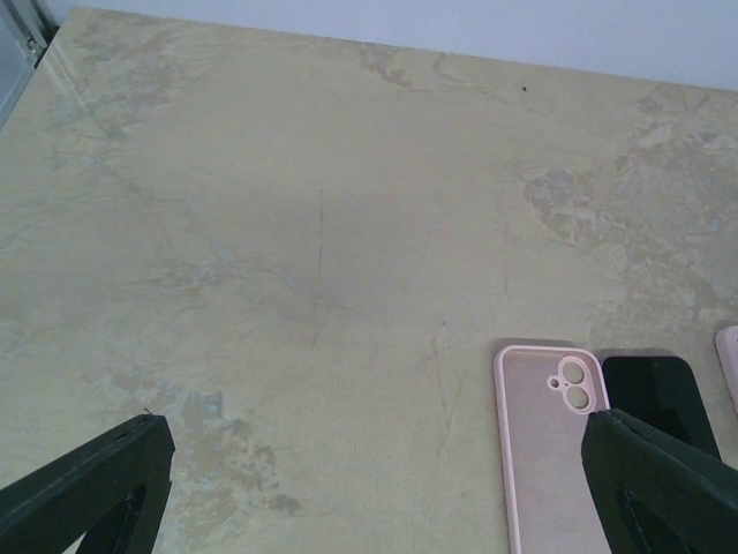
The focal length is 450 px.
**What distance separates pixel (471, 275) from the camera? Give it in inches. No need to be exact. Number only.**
14

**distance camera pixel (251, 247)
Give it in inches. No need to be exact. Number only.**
13

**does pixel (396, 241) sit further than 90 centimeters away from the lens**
no

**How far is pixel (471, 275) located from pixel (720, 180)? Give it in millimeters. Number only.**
283

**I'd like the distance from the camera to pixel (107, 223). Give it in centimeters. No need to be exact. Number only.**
34

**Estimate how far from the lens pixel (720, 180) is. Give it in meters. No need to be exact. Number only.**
0.43

